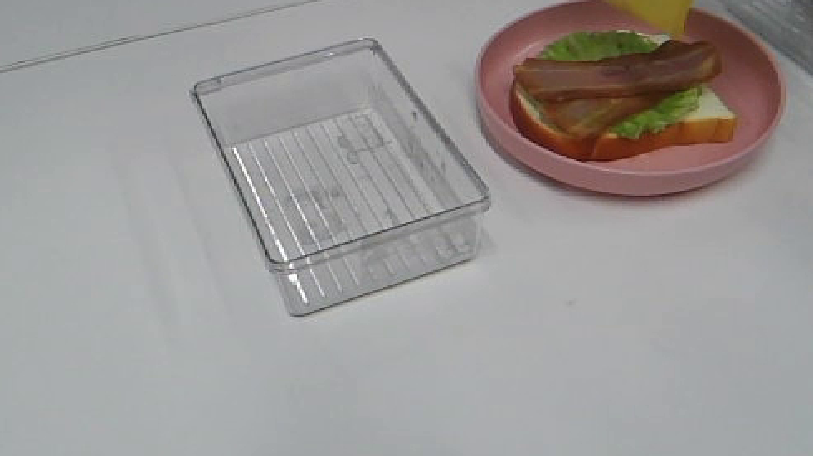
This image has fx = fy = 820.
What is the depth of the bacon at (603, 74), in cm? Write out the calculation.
Physical span ≈ 13.3 cm
Edge pixels: (521, 85), (718, 60)
Span in pixels = √((718 - 521)² + (85 - 60)²) = 199 px
Distance = focal length × physical span / span in pixels = 820 × 13.3 / 199 = 54.8 cm
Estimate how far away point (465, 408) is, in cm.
43.0
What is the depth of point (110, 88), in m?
0.63
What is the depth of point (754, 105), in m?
0.57
